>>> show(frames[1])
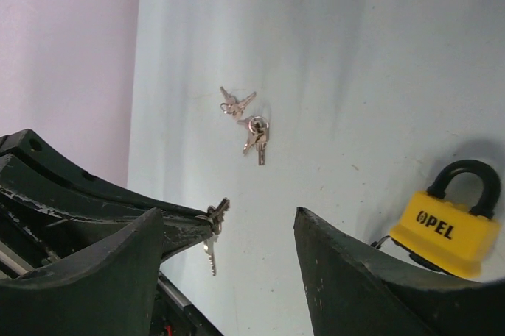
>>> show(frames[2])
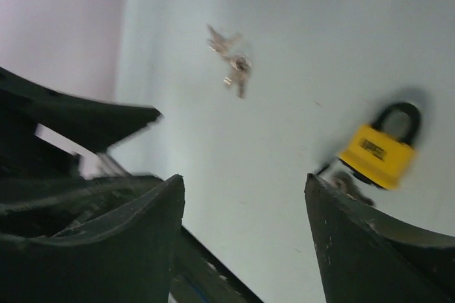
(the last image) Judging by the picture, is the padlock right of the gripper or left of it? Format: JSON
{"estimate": "right"}
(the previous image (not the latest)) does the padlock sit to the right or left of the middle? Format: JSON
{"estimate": "right"}
